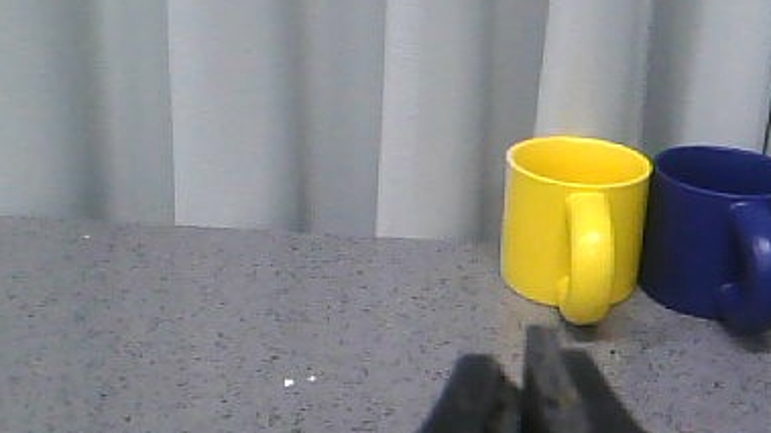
1. How wide is the yellow mug at pixel <578, 190>, for grasping purposes? Roughly is fine. Use a full sentence.
The yellow mug at pixel <578, 190> has a width of 9 cm.
2. Camera distance of the yellow mug at pixel <578, 190>? Roughly is fine. Use a full sentence.
The distance between the lens and the yellow mug at pixel <578, 190> is 57 cm.
